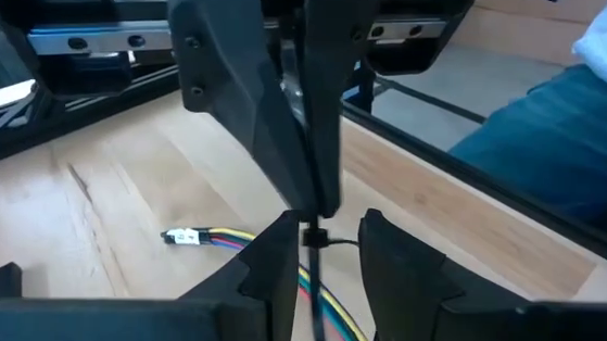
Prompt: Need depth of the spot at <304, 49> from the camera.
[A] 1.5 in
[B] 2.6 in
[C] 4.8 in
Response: C

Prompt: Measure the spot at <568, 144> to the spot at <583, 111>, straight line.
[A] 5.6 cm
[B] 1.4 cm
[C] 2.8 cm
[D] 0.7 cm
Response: A

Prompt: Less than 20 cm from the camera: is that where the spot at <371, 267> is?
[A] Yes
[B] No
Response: A

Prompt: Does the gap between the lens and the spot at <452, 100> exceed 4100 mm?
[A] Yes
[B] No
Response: B

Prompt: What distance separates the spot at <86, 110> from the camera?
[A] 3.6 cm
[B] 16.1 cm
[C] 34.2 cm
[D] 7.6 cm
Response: C

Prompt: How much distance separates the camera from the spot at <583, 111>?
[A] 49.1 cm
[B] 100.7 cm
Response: A

